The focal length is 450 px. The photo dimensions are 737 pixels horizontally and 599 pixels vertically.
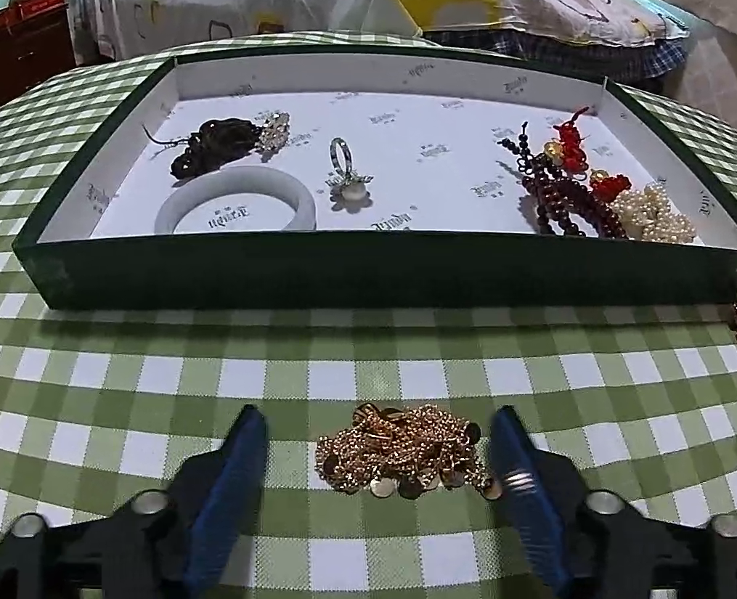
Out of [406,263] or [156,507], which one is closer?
[156,507]

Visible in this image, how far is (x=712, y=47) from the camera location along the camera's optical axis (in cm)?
105.8

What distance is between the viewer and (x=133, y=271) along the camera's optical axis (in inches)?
5.41

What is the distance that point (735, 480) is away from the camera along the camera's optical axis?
111 mm

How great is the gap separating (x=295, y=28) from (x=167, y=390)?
596mm

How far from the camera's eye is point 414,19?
475 mm

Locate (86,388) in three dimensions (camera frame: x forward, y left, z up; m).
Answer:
(0.129, 0.097, -0.030)

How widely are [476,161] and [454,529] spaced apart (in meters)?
0.191

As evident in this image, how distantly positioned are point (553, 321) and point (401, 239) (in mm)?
71

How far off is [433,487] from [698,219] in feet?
0.722

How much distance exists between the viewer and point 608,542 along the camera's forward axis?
0.062m

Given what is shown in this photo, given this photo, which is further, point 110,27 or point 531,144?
point 110,27

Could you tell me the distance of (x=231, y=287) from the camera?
0.147m

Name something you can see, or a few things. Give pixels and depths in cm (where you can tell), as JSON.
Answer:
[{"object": "dark red beads", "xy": [569, 200]}, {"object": "ring", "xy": [345, 170]}, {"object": "gold coin chain", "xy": [406, 452]}, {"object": "tray", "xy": [394, 271], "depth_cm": 14.5}]

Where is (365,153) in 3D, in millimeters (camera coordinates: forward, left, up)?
(233, 2, 79)

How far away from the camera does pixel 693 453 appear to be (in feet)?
0.396

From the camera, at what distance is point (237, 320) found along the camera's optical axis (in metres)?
0.154

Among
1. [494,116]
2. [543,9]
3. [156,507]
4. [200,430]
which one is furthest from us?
[543,9]
